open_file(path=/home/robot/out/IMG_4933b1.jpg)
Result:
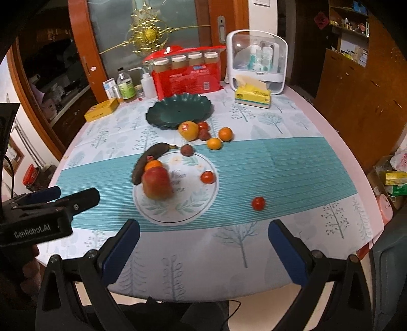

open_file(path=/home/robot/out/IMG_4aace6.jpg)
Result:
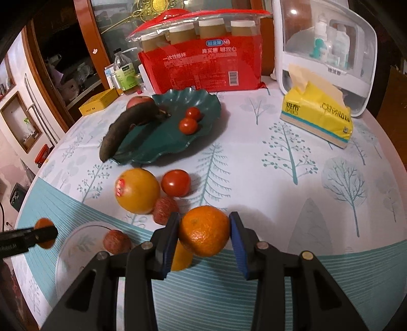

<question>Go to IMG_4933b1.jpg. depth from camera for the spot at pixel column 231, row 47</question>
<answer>45.2 cm.</answer>
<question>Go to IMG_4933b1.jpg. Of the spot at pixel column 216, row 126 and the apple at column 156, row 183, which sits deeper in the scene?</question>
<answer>The spot at pixel column 216, row 126.</answer>
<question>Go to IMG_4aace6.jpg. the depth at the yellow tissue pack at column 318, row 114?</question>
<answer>18.8 cm.</answer>
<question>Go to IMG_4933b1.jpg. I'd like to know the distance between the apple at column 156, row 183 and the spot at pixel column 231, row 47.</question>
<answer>57.7 cm.</answer>
